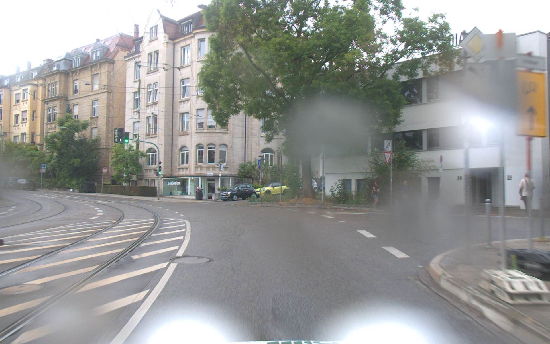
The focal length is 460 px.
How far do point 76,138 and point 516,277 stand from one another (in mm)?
72356

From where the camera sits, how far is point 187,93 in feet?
173

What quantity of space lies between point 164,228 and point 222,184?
1622 inches

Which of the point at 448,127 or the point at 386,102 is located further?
the point at 448,127

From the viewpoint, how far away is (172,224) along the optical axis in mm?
15853

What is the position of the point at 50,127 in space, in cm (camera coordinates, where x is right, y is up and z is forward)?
(-3539, 619, 7157)

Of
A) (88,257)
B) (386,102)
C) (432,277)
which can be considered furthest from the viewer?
(386,102)

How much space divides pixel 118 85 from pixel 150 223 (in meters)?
54.1

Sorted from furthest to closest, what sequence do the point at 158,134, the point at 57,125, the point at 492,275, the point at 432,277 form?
the point at 57,125
the point at 158,134
the point at 432,277
the point at 492,275

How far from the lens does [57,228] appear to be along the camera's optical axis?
50.6 feet

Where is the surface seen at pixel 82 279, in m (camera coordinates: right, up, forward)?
(-3.01, -1.60, 7.07)

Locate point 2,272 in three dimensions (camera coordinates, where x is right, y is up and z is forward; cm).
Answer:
(-463, -164, 772)

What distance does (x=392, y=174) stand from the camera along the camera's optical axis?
28.2m

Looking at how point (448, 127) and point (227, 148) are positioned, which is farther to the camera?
point (227, 148)

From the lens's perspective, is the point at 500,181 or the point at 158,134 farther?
the point at 158,134

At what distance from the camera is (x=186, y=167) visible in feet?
170

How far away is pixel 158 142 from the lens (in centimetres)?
5390

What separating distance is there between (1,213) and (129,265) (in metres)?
23.4

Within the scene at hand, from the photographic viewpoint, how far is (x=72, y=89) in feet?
231

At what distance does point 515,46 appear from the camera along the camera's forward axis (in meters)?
5.56

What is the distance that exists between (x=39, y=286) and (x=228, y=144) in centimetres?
4396

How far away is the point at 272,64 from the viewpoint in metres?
24.7

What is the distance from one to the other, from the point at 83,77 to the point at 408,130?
175 ft
